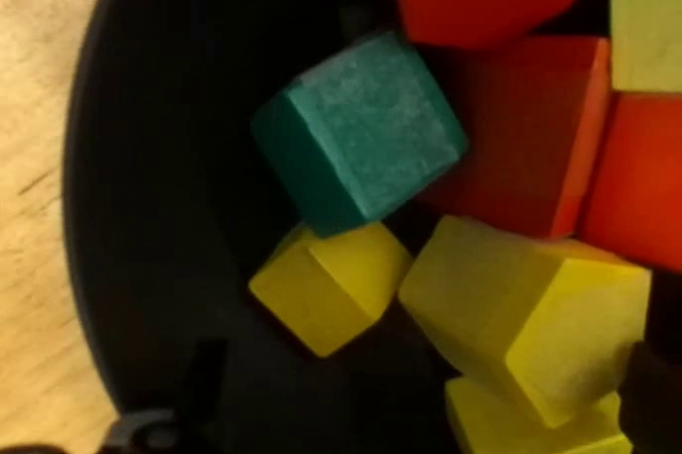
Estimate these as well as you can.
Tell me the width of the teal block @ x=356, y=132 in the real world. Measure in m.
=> 0.039 metres
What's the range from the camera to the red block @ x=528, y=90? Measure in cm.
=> 15.1 centimetres
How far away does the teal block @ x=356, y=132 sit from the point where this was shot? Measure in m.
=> 0.146 metres
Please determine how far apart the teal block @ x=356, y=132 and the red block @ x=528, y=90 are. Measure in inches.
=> 1.5 inches
